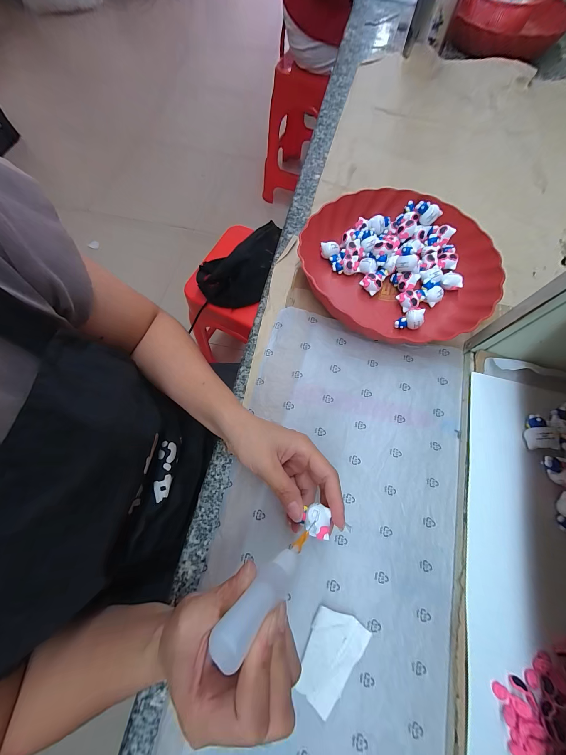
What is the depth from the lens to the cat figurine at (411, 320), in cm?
32.8
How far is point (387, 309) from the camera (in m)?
0.33
